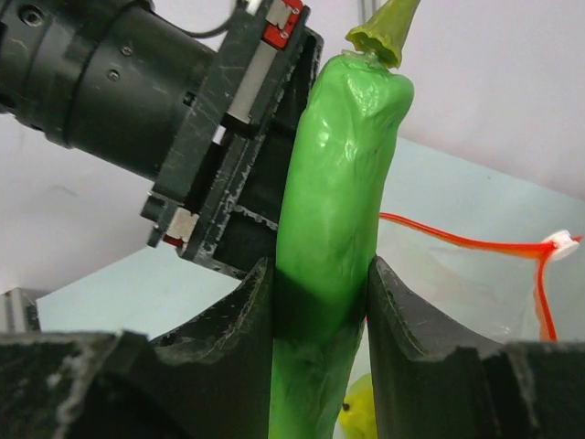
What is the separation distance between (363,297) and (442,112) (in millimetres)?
682

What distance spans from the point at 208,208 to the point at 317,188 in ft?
0.144

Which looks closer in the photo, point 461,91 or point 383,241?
point 383,241

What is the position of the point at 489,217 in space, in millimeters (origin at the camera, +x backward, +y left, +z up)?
(-557, -291, 3)

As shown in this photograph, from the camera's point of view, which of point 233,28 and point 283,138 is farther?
point 283,138

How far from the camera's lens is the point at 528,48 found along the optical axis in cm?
53.9

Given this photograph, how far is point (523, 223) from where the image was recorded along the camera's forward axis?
1.751 feet

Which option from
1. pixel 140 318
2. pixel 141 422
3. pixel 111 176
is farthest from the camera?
pixel 111 176

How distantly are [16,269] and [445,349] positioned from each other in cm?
70.8

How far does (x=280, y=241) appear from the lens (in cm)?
12.9

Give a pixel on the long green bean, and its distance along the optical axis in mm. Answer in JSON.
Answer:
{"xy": [336, 202], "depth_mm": 115}

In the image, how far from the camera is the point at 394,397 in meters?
0.085

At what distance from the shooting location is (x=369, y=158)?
0.375 ft

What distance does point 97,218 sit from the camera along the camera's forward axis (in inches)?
25.34

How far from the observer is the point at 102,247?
0.669 m

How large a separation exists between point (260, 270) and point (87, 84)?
0.082 metres

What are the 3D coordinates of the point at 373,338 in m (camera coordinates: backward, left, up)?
(-0.118, -0.025, -0.036)

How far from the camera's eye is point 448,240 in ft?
1.669
